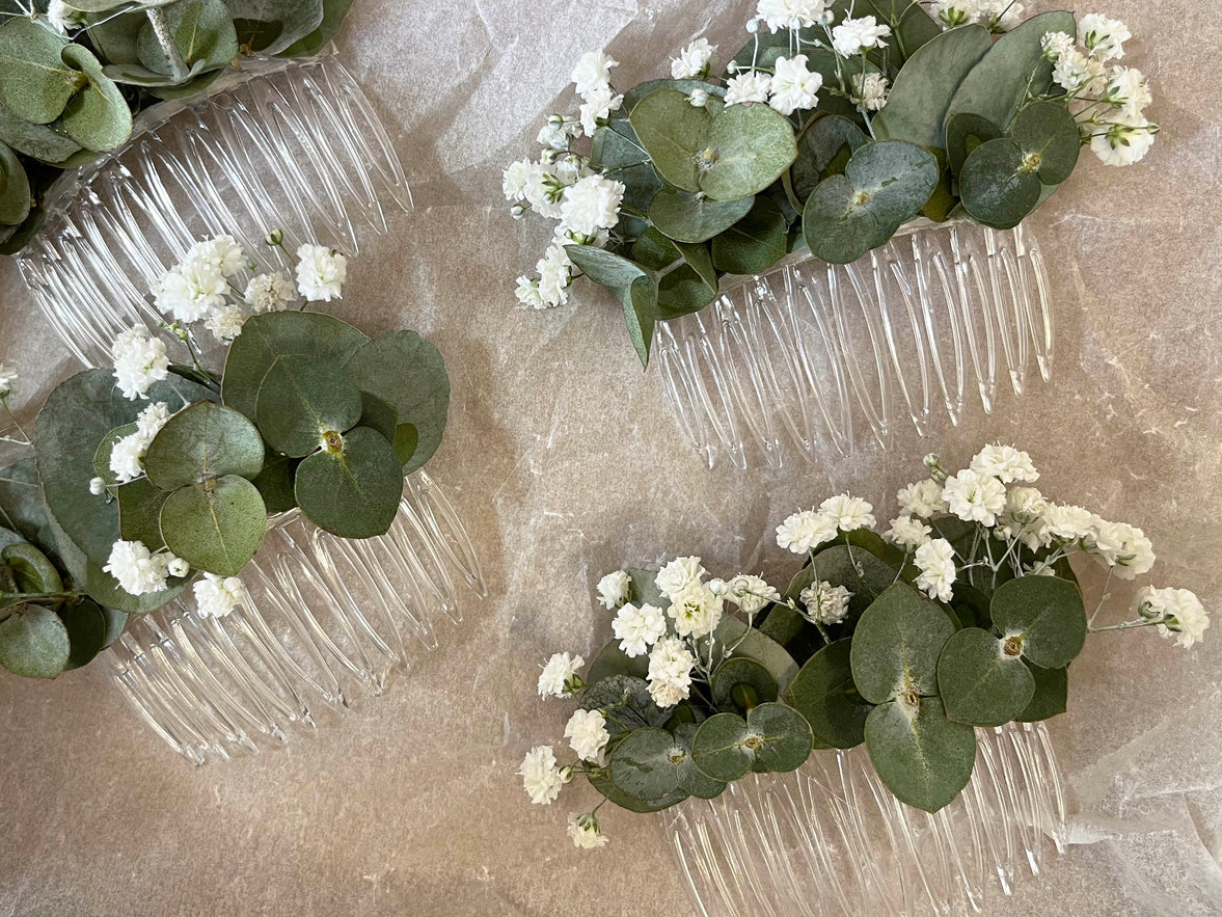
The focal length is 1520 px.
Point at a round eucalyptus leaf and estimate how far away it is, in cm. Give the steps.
Position in the image: (280, 344)
Edges: (220, 384), (347, 323)
Span in pixels = √((347 − 220)² + (384 − 323)²) = 141 px
Physical span ≈ 2.6 cm
Depth = focal length × physical span ÷ span in pixels = 1520 × 2.6 ÷ 141 = 28.0 cm
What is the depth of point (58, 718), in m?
0.305
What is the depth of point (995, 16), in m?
0.299
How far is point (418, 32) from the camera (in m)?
0.310
